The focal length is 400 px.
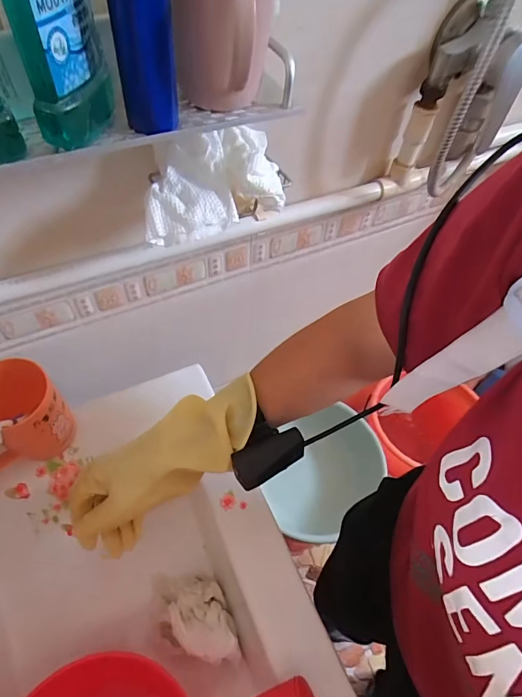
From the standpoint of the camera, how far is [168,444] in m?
0.362

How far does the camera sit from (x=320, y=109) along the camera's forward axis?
1.735 feet

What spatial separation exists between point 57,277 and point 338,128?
1.362 feet

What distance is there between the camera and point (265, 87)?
38.8cm

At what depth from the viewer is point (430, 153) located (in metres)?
0.649

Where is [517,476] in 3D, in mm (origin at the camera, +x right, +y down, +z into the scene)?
(123, 63, 200)

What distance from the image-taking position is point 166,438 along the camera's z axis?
364 mm

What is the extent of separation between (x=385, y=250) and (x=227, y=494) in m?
0.557

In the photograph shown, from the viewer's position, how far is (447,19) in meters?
0.525

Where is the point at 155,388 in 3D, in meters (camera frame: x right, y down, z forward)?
(-0.148, 0.057, 0.534)

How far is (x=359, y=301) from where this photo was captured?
1.271 feet

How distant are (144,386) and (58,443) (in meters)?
0.132

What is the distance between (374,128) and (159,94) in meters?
0.385

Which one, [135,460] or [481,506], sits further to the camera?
[135,460]

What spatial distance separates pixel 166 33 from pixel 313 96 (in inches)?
10.86

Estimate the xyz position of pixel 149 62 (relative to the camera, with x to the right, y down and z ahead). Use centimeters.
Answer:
(-8.3, -20.5, 29.7)

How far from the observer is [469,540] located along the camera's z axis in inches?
8.42

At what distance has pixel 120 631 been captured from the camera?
44.8cm

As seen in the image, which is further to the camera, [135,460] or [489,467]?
[135,460]

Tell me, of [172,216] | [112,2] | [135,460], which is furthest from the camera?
[172,216]

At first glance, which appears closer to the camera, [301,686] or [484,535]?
[484,535]

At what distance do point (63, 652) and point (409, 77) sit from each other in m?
0.807

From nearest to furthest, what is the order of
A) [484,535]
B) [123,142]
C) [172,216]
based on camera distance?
1. [484,535]
2. [123,142]
3. [172,216]
